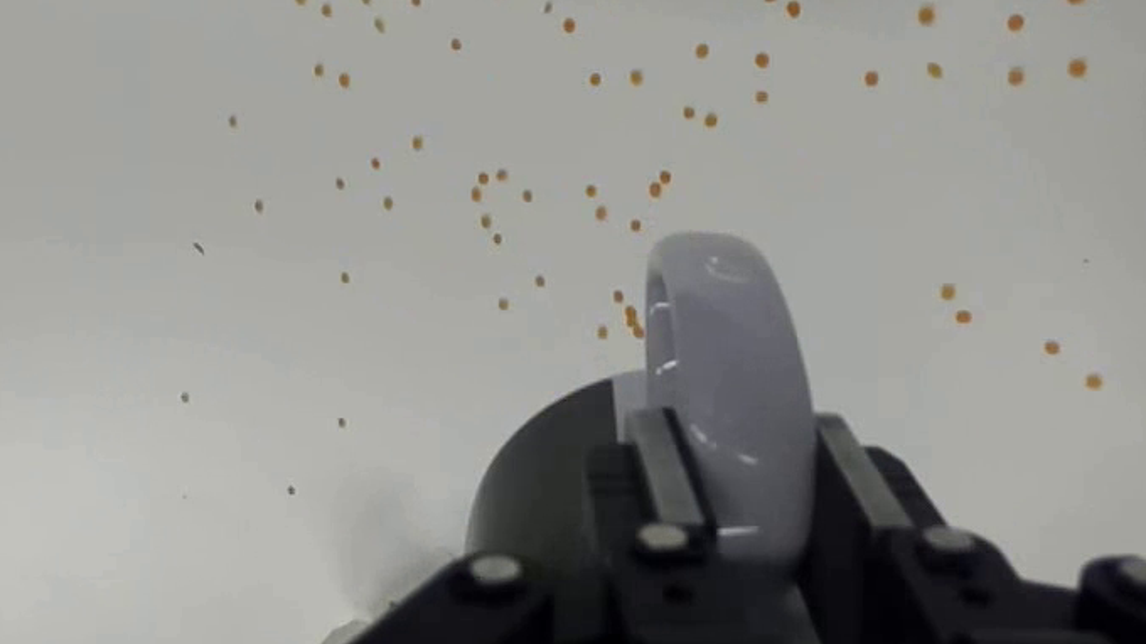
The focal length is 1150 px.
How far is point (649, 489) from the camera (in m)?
0.136
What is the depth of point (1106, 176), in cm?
32.6
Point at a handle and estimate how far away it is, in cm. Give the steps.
Position in the image: (735, 368)
Endpoints: (642, 398), (811, 398)
Apparent size = 811 − 642 = 169 px
True size ≈ 2.4 cm
Depth = focal length × true size / apparent size = 1150 × 2.4 / 169 = 16.3 cm
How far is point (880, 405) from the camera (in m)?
0.380
